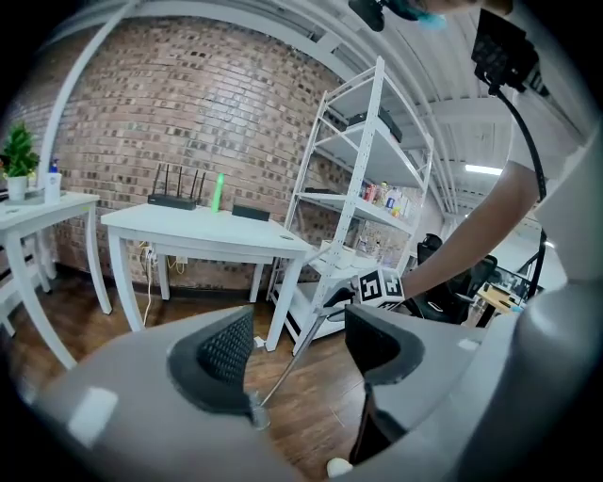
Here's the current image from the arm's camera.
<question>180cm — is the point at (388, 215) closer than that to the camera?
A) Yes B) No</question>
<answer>A</answer>
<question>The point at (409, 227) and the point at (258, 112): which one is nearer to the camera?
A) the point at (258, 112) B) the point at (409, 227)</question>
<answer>A</answer>
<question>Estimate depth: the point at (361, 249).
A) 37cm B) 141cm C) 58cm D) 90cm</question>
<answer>B</answer>
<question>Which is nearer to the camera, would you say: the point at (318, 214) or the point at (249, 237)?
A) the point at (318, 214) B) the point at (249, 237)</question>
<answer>B</answer>
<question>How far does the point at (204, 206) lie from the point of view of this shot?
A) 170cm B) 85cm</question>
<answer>B</answer>
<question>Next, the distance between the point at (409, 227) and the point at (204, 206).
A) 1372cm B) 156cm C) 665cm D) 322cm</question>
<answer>B</answer>
